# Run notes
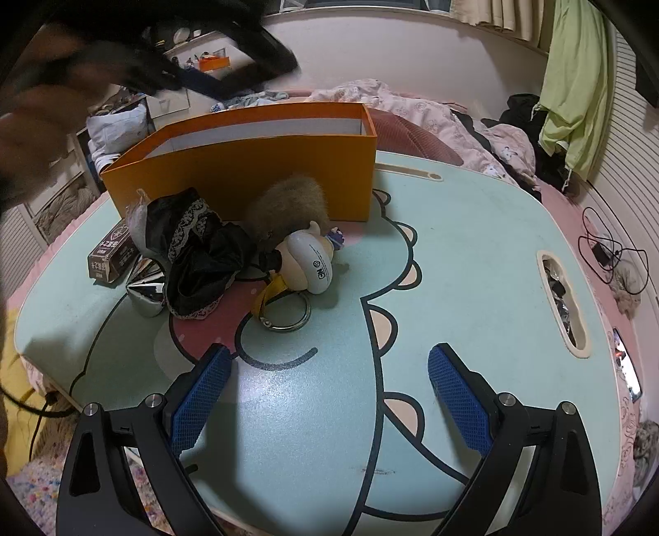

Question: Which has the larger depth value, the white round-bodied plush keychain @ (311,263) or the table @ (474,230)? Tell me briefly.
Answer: the table

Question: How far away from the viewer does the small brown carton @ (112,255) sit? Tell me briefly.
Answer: 5.6 inches, roughly.

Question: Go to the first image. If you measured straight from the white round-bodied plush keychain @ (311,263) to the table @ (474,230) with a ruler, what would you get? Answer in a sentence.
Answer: They're about 5.7 inches apart.

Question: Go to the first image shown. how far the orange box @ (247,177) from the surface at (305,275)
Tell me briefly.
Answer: About 3.5 inches apart.

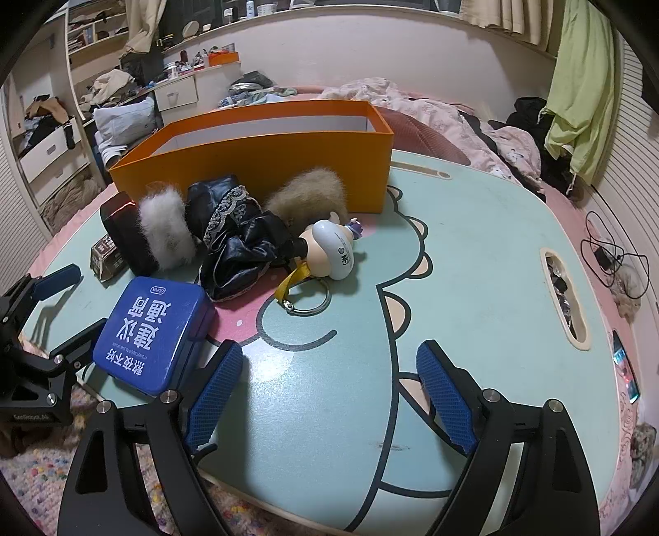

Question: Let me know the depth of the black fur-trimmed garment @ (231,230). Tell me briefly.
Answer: Roughly 5.5 inches.

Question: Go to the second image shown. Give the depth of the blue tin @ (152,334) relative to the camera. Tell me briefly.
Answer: 4.2 inches or so.

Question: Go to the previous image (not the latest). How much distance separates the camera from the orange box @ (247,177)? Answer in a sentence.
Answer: The orange box @ (247,177) sits about 6.4 inches away.

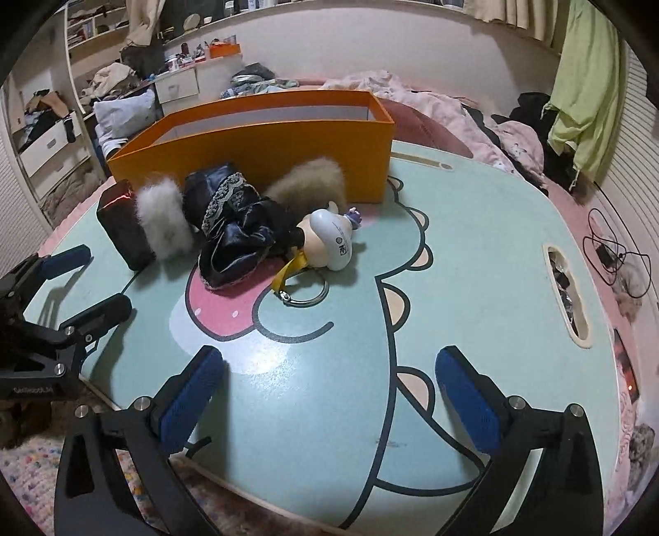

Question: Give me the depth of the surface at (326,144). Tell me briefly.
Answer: Close to 6.0 inches.

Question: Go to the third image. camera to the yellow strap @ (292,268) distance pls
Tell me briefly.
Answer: Roughly 5.3 inches from the viewpoint.

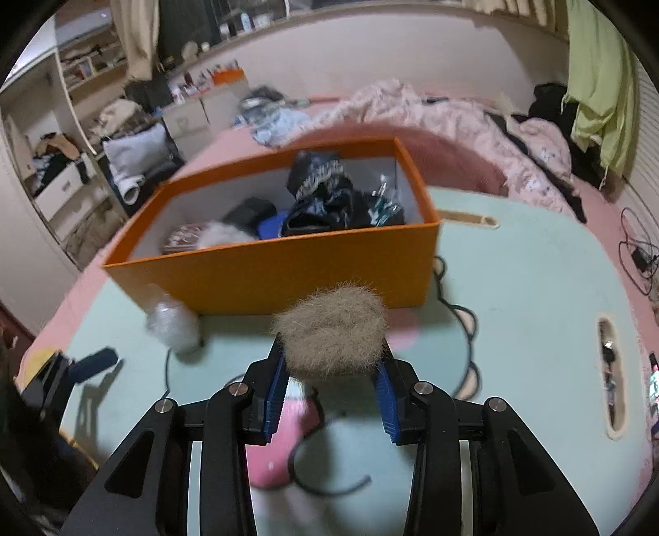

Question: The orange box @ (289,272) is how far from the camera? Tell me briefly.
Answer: 5.1 inches, roughly.

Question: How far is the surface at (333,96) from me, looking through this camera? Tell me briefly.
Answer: Somewhere near 45.2 inches.

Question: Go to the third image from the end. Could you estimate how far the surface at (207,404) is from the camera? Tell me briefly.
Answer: Depth: 2.9 inches.

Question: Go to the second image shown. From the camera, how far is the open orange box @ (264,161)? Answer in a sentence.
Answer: I'd estimate 6.7 inches.

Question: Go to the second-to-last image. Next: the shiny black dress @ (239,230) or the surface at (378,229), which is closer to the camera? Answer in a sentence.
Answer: The shiny black dress @ (239,230) is closer.

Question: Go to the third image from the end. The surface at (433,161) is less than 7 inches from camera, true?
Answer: no

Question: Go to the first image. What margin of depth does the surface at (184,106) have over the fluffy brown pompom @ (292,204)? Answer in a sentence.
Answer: Depth difference is 29.0 inches.

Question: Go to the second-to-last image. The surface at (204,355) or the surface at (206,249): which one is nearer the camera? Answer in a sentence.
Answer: The surface at (204,355) is closer.

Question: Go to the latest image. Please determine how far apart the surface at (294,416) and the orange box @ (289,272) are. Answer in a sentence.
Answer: The distance is about 3.1 inches.

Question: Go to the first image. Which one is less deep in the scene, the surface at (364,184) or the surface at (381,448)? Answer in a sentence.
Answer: Pretty sure it's the surface at (381,448).

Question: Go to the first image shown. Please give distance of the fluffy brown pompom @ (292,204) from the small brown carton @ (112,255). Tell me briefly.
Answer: roughly 5.8 inches

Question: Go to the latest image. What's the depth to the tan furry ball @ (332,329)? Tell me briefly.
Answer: Close to 3.8 inches.

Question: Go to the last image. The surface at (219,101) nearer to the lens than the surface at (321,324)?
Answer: no

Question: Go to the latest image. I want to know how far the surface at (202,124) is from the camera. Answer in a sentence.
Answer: It's about 42.9 inches away.

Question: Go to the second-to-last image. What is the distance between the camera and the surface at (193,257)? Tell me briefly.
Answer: Around 6.3 inches.

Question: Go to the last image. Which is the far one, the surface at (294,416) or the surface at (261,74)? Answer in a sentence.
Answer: That would be the surface at (261,74).

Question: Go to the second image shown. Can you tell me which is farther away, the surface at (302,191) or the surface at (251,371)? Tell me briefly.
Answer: Farther: the surface at (302,191)

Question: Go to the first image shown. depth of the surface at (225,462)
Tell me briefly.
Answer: Approximately 3.3 inches.

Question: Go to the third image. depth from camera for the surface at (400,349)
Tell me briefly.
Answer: About 4.6 inches.

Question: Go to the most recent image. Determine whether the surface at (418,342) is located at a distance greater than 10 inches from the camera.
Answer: no

